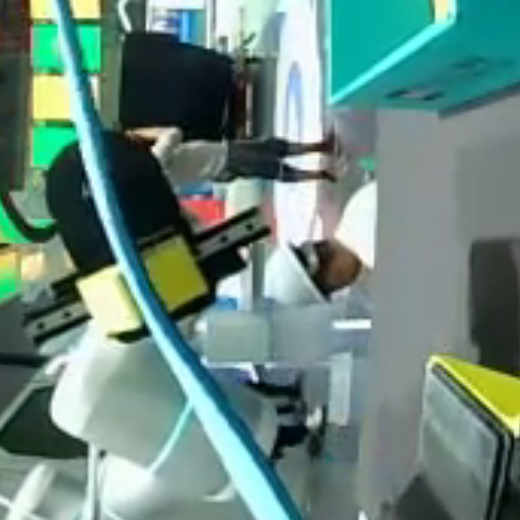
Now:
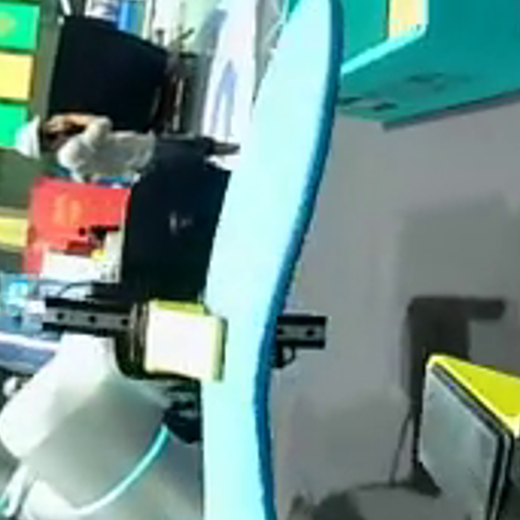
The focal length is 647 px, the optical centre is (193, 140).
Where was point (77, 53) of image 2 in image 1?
[141, 68]
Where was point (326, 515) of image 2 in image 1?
[410, 515]
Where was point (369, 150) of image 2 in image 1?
[427, 140]
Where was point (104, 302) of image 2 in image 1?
moved
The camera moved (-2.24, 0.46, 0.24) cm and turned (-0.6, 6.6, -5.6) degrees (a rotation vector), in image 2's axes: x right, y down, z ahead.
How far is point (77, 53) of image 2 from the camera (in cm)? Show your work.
In image 1: (141, 68)
Lens distortion: small
With the camera's turn undone = (141, 68) rotated by (0.6, -6.6, 5.6) degrees = (73, 51)
Parallax in x = 73 - 77 = -4 px, too small to triangulate
Estimated depth: about 626.8 cm
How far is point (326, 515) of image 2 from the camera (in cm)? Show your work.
In image 1: (410, 515)
Lens distortion: too large to triangulate
Estimated depth: about 71.4 cm
